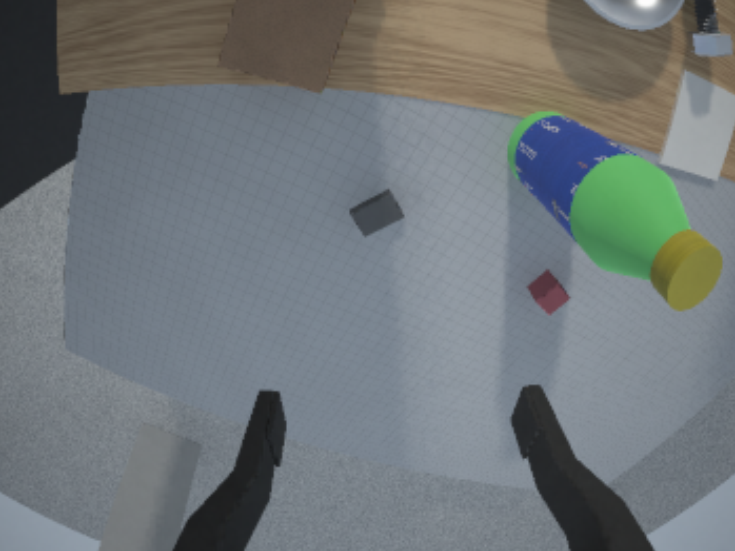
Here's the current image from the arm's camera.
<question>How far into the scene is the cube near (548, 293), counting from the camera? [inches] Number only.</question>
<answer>11.6</answer>
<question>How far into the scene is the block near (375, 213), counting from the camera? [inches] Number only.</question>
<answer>10.6</answer>
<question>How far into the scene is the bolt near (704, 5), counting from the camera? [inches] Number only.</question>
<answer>6.5</answer>
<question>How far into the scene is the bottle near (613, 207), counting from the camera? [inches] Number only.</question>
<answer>5.8</answer>
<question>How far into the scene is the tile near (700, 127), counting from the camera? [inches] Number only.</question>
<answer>9.1</answer>
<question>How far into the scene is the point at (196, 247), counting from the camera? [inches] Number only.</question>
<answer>11.4</answer>
